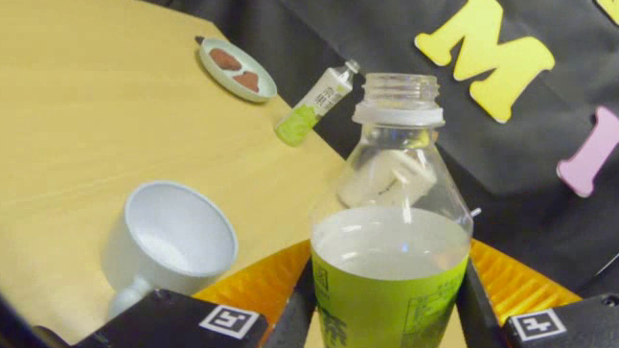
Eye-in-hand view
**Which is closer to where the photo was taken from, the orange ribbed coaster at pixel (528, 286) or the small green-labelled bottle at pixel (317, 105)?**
The orange ribbed coaster.

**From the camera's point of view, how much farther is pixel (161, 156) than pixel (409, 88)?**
253 millimeters.

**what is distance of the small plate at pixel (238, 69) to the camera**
669 millimeters.

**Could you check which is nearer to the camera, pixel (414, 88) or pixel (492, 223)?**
Pixel (414, 88).

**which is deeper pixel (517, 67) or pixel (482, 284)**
Pixel (517, 67).

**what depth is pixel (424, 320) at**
101 millimeters.

